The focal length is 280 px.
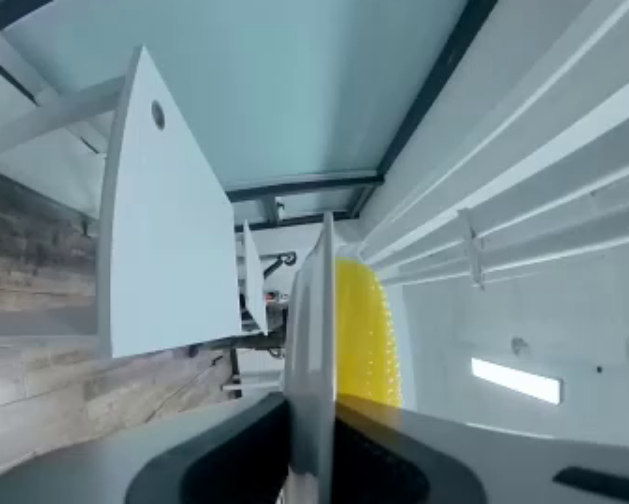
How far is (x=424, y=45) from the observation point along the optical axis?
0.93 meters

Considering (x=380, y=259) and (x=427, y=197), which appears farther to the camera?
(x=380, y=259)

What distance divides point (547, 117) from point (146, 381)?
2401mm

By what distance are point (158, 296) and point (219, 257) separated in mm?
510

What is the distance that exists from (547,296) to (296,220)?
242.8 cm

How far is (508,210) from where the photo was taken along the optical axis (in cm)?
110.9

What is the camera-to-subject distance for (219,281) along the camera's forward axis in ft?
3.05

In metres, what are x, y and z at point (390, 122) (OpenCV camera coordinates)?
(0.414, -0.702, 1.447)

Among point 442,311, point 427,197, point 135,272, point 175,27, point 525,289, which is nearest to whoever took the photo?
point 135,272

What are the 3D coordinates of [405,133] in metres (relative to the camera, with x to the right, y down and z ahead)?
(0.502, -0.651, 1.470)

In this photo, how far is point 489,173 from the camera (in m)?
1.20

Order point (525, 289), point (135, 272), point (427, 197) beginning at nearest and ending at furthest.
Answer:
point (135, 272) < point (427, 197) < point (525, 289)

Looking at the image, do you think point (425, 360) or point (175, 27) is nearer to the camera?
point (175, 27)

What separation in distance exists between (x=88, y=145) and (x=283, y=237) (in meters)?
1.97

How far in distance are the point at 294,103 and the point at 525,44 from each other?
91.3cm

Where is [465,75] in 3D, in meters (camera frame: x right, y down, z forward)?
(0.580, -0.675, 0.925)

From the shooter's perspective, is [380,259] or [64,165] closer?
[64,165]

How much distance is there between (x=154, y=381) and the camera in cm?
160.6

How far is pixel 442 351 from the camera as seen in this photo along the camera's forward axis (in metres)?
3.62

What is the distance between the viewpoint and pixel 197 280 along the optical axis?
70.8 cm

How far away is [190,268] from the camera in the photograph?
2.196 feet

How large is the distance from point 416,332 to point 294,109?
10.959ft

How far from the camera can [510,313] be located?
2520 mm
